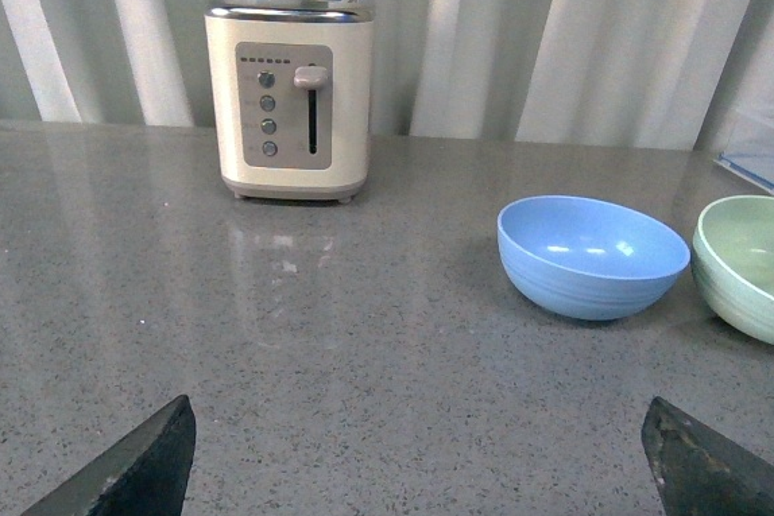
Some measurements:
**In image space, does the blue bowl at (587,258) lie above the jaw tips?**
Yes.

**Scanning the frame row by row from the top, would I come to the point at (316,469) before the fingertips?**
No.

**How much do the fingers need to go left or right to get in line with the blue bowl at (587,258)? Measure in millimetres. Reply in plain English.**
To line the gripper up with the blue bowl at (587,258), it needs to move 176 mm right.

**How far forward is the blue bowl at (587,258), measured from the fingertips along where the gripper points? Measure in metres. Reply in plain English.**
Looking down the gripper's axis, the fingertips are behind the blue bowl at (587,258) by 0.324 m.

